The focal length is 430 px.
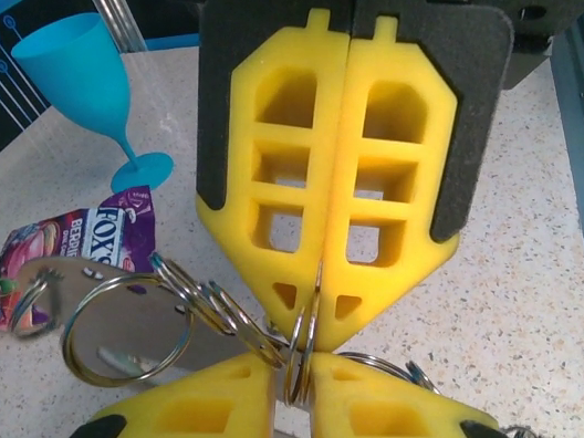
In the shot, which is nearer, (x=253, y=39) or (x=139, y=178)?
(x=253, y=39)

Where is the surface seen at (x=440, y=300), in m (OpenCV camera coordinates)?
(0.104, 0.057, 0.301)

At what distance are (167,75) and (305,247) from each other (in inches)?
25.62

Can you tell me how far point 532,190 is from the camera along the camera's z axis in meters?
0.349

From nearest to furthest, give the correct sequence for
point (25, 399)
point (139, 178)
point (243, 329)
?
point (243, 329), point (25, 399), point (139, 178)

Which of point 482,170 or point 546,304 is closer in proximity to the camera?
point 546,304

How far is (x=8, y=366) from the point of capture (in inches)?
13.54

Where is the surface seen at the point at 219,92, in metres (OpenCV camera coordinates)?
(-0.013, -0.023, 0.077)

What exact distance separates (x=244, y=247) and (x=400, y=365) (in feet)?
0.739

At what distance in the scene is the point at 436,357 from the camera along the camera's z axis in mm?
275

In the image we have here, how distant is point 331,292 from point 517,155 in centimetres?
35.7

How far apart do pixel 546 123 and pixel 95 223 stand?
0.427 m

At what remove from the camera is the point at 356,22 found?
0.233ft

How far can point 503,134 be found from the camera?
1.316 ft

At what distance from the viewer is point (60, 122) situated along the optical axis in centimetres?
63.4

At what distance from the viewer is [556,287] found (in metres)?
0.289

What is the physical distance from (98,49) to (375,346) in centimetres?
33.3

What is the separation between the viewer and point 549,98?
16.58 inches

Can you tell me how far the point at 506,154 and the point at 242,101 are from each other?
1.202 feet

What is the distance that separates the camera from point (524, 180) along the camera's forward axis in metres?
0.357

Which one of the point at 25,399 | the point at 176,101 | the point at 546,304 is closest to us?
the point at 546,304

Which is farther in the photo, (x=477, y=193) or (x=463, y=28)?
(x=477, y=193)

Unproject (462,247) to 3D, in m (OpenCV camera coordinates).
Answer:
(0.129, 0.021, 0.326)
